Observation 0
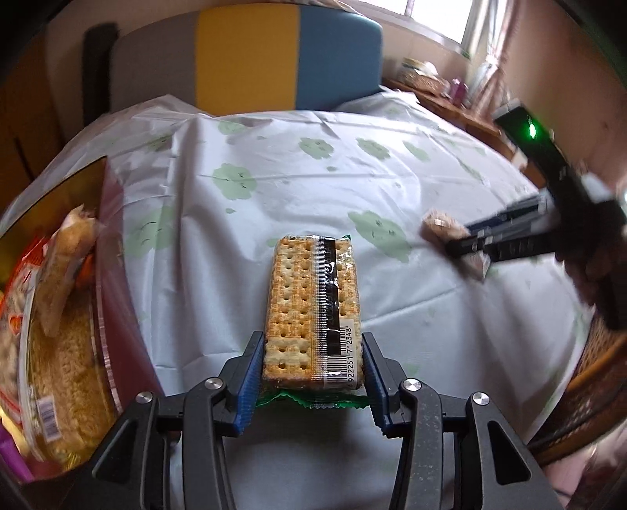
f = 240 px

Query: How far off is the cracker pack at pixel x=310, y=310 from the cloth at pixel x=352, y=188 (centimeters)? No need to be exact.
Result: 17
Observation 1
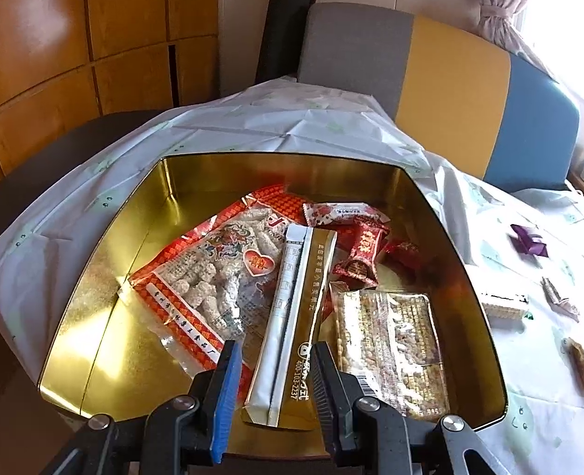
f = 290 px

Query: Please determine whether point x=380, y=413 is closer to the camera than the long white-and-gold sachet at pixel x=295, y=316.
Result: yes
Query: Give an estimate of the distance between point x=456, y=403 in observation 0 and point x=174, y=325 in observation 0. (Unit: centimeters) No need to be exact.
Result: 16
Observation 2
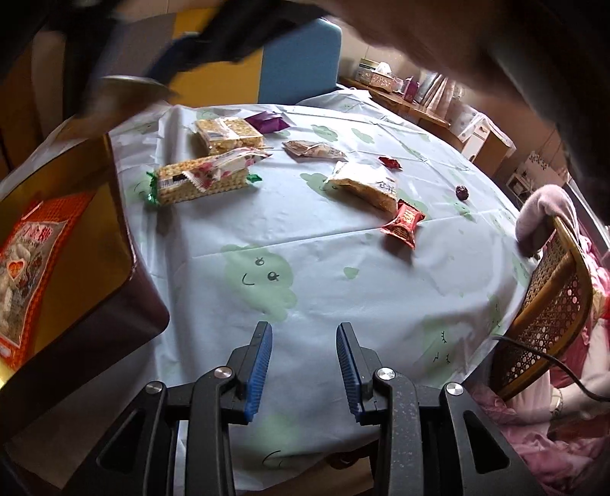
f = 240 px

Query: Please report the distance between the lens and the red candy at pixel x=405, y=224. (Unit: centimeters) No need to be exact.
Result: 22
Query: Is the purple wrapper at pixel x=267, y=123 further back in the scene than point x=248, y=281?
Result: yes
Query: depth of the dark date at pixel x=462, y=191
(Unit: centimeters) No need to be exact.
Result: 35
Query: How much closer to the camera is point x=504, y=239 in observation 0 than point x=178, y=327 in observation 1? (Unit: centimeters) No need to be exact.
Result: 5
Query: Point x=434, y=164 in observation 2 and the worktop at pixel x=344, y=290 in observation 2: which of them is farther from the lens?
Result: point x=434, y=164 in observation 2
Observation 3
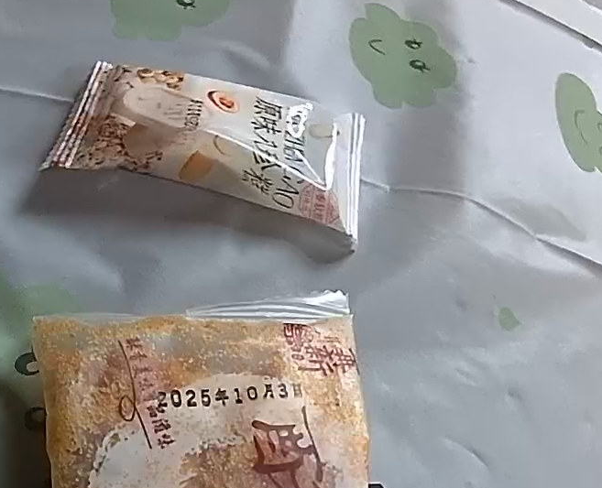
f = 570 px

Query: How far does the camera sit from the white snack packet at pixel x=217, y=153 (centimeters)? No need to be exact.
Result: 15
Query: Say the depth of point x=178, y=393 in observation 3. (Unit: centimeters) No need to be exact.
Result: 10
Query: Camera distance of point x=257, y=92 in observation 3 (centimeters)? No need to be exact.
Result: 17
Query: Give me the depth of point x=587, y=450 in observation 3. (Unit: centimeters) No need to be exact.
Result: 15
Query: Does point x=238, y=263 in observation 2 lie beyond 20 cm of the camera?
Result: no
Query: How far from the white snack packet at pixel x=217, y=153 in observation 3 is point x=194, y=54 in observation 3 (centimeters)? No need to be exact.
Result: 6
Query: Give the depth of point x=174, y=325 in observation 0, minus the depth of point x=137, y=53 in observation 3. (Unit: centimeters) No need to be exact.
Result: -5
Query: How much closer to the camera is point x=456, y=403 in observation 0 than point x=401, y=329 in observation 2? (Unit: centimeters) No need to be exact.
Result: 10
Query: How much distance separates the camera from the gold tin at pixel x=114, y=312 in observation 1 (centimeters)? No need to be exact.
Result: 19
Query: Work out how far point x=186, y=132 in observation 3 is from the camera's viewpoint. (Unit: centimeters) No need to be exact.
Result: 15
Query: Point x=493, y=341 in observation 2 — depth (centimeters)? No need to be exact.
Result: 19
